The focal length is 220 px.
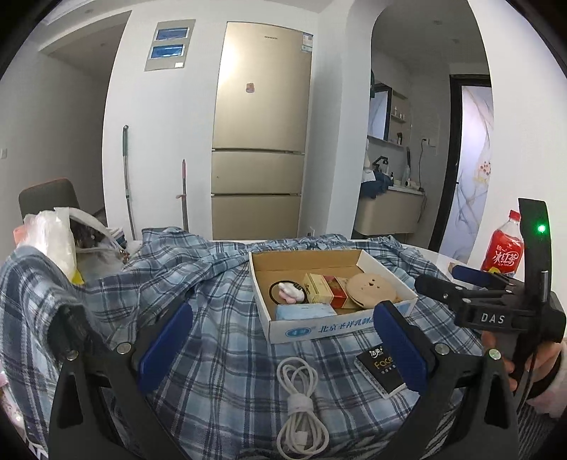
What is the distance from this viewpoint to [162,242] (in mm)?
391

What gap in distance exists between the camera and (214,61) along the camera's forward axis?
3.795ft

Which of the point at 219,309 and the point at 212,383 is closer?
the point at 212,383

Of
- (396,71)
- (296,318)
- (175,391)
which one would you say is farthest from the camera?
(396,71)

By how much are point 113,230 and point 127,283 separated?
10.45 inches

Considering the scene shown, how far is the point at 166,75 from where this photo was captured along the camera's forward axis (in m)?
1.09

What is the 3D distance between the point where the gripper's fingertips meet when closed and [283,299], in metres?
0.18

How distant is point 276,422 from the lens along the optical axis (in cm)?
14.5

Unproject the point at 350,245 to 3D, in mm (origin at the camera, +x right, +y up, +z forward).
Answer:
(169, -16, 531)

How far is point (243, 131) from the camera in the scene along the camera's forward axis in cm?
103.0

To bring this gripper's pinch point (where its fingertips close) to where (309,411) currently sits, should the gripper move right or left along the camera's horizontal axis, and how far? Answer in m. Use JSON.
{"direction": "right", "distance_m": 0.023}

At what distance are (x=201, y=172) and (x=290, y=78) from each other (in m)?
0.92

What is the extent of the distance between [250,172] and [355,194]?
77.5 centimetres

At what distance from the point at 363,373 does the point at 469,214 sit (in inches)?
79.43

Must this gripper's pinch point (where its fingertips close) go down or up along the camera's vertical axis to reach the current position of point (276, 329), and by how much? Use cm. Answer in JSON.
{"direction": "down", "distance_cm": 6.8}

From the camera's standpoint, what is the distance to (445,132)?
1.48 meters

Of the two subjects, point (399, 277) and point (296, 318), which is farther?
point (399, 277)

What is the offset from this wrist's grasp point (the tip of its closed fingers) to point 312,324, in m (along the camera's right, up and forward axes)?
(0.033, -0.065, 0.108)

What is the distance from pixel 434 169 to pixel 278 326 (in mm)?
2248

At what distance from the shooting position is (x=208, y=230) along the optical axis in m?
1.67

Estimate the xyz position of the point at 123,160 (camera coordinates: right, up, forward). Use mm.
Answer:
(-1196, 590, 1230)

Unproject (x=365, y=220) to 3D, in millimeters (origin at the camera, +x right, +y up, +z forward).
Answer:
(640, 138, 1607)

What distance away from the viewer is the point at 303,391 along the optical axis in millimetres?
182

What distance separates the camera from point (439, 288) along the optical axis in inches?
5.78

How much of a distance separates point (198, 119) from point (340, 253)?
145.4 centimetres

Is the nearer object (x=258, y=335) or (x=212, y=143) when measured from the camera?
(x=258, y=335)

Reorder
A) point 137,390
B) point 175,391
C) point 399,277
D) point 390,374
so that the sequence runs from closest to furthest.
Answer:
point 137,390 < point 175,391 < point 390,374 < point 399,277
